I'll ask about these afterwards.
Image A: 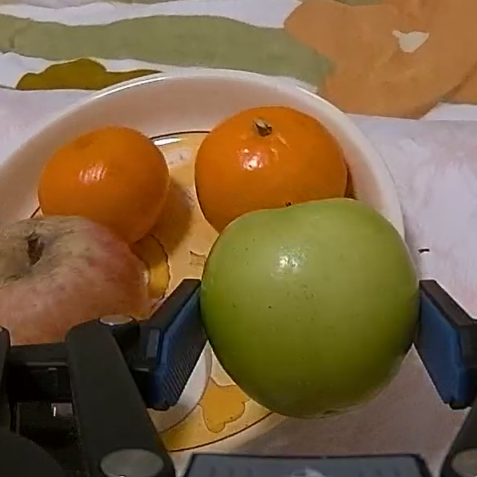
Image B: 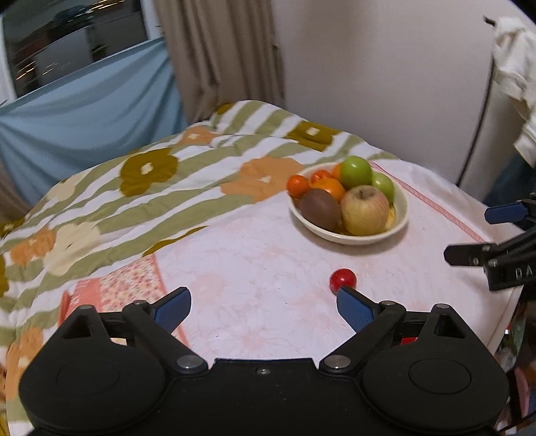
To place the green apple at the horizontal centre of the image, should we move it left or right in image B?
Left

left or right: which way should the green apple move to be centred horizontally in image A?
Left

